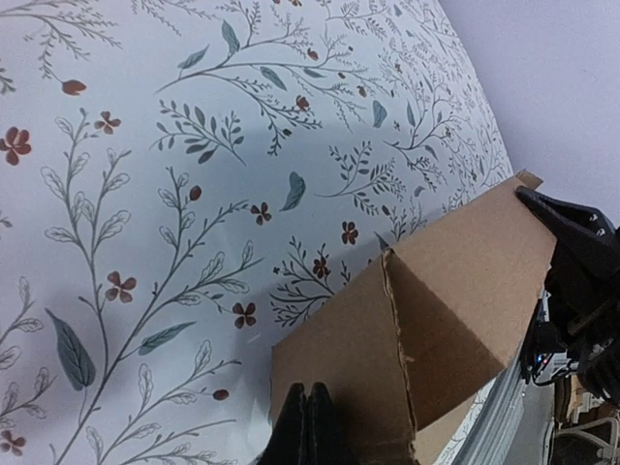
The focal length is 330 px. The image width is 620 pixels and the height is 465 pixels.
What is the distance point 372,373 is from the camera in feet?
0.294

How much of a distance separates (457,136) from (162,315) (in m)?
0.401

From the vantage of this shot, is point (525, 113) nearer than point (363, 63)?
No

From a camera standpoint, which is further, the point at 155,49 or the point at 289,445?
the point at 155,49

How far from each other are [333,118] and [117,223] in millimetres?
165

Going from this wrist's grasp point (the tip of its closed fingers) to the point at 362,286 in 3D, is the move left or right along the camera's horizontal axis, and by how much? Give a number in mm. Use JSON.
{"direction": "right", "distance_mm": 18}

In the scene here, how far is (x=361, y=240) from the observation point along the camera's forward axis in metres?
0.226

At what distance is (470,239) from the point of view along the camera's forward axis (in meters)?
0.113

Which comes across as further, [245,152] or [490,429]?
[490,429]

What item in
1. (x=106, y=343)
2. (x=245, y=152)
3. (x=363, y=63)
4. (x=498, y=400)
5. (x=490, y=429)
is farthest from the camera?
(x=498, y=400)

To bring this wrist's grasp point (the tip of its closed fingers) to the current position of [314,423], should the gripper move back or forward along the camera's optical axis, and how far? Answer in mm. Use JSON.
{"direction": "back", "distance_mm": 22}

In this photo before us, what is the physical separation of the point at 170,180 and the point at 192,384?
96mm

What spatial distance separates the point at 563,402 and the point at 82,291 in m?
1.072

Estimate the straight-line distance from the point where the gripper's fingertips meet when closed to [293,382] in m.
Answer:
0.043

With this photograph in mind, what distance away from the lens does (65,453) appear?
89 mm

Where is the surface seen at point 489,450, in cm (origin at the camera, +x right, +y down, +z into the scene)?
(24.8, 30.3, 32.9)

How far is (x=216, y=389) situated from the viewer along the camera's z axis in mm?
141

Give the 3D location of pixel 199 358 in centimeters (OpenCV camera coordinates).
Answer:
(-5.0, 6.1, 13.9)

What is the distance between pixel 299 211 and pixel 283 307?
5.7 cm

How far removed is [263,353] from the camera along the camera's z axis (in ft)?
0.529

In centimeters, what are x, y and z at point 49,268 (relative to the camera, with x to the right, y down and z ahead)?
(-10.4, 1.7, 10.5)

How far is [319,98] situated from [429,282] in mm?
177

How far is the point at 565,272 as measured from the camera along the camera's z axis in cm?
15.4

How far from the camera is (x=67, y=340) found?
10.4 centimetres

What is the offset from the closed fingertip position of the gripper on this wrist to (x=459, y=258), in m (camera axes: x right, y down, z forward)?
(0.051, -0.042, 0.010)

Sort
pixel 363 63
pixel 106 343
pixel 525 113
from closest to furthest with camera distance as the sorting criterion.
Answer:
pixel 106 343 < pixel 363 63 < pixel 525 113

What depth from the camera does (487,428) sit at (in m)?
0.331
